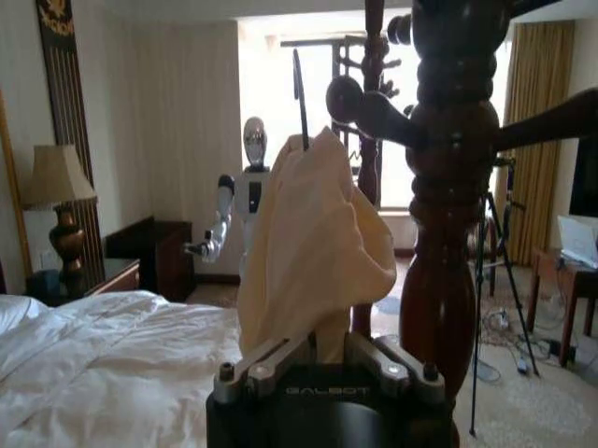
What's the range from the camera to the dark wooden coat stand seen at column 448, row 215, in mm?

The depth is 318 mm.

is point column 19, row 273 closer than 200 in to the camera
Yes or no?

yes

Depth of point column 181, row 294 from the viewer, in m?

Maybe 3.478 m.

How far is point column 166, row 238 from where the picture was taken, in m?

Around 3.121 m.

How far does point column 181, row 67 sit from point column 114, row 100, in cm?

Approximately 76.4 cm.

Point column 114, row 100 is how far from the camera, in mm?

About 3032 mm from the camera.

